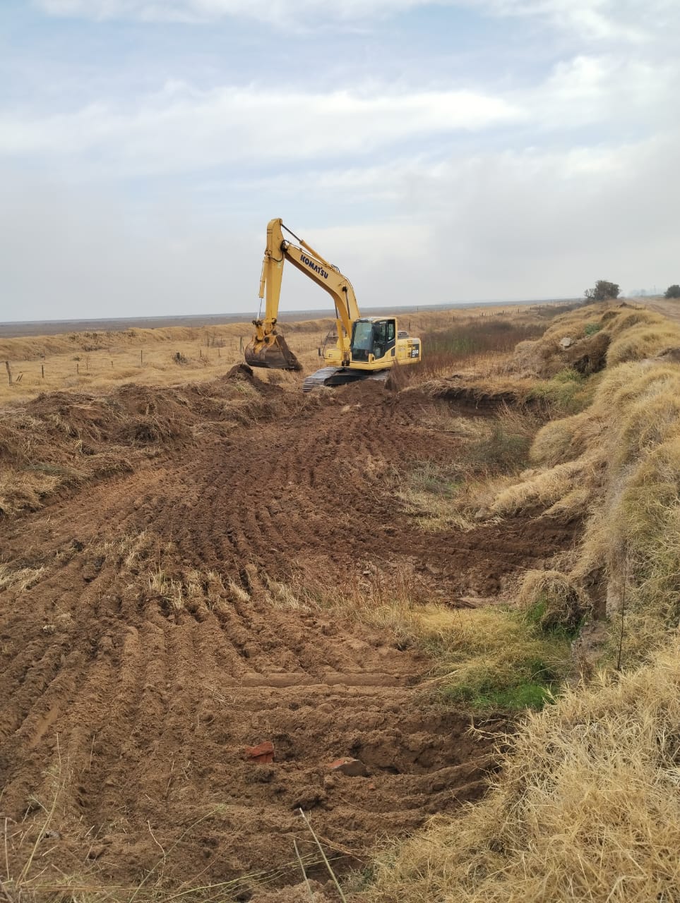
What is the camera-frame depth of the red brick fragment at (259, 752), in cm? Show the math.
Edge pixels: (244, 752), (274, 752)
Real size across the line of sight ~ 18.6 cm
Size in pixels = 274 - 244 = 30 px
Focal length ~ 630 px
Depth = focal length * real size / size in pixels = 630 * 18.6 / 30 = 390.6 cm
